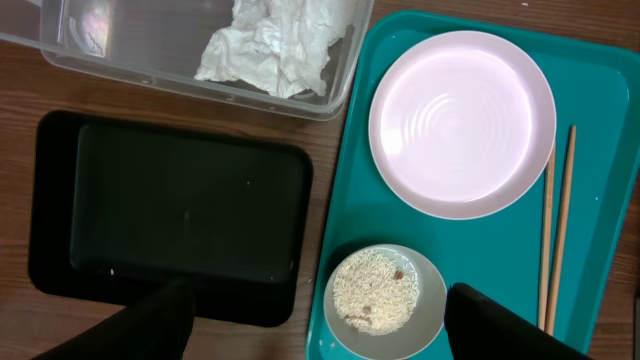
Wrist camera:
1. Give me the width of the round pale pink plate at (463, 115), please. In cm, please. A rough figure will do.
18 cm
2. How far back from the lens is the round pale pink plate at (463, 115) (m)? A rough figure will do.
0.33 m
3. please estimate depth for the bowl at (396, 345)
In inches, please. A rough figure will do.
13 in
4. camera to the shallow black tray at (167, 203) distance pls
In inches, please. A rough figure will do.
14 in
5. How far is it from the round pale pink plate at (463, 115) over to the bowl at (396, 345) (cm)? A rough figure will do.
25 cm
